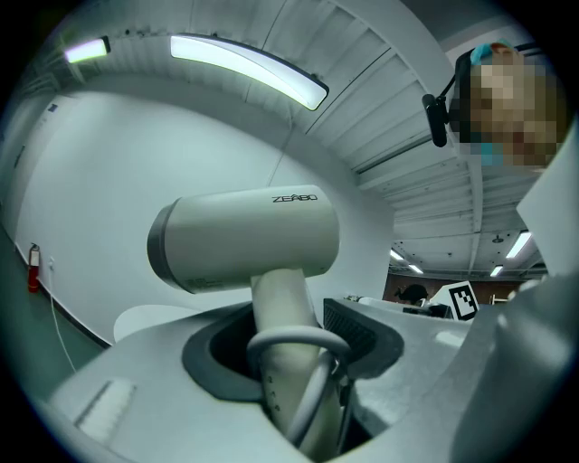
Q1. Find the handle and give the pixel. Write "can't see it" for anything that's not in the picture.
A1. (282,316)

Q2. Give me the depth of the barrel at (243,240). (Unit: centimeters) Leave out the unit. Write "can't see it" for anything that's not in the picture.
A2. 9.0

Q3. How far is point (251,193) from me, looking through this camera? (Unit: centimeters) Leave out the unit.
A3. 10.2

